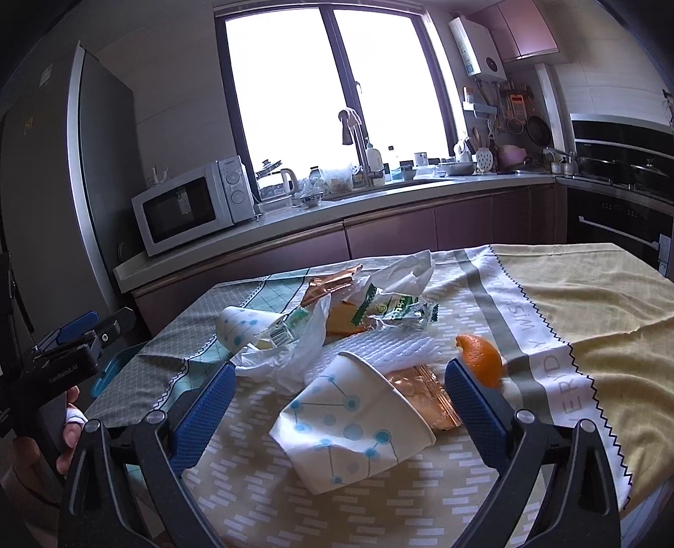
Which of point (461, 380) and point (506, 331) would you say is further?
point (506, 331)

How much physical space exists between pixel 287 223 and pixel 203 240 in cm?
32.3

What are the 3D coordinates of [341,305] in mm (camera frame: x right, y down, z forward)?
(3, 14, 288)

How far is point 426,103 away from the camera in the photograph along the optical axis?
1.377m

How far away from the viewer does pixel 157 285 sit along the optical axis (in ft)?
2.158

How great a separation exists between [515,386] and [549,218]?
1.569 m

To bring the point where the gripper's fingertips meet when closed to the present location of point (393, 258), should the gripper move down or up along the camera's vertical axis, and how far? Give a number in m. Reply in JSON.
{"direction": "up", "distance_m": 0.099}

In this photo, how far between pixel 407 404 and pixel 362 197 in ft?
2.555

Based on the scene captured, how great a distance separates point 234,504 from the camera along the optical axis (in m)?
0.127

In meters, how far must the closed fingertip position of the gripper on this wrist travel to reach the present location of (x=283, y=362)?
0.087

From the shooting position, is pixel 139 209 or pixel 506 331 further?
pixel 139 209

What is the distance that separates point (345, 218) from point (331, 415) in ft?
2.317

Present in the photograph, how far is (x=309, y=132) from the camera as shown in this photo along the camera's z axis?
125.0 cm

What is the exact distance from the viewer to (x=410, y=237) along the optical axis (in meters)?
0.864

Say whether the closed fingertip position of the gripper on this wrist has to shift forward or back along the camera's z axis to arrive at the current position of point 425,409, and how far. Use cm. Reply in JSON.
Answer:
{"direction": "forward", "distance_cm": 4.8}

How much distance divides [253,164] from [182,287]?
32.68 inches

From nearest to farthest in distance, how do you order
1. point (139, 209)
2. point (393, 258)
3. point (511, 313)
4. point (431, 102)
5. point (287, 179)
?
1. point (511, 313)
2. point (393, 258)
3. point (139, 209)
4. point (287, 179)
5. point (431, 102)

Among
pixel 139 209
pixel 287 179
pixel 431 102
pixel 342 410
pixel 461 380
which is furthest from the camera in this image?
pixel 431 102

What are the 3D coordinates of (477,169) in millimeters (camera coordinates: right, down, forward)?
(875, -771, 1320)

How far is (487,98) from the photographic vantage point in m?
1.269

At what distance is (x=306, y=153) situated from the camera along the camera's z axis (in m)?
1.287

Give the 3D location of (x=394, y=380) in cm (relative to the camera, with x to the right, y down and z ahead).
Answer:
(4.8, 7.5, 21.2)

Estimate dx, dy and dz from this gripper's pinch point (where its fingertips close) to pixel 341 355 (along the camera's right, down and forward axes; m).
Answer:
(0.001, 0.008, 0.049)

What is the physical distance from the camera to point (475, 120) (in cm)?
131.7

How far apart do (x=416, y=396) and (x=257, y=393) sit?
0.152 meters

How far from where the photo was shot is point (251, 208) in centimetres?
88.1

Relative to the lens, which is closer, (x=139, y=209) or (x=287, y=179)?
(x=139, y=209)
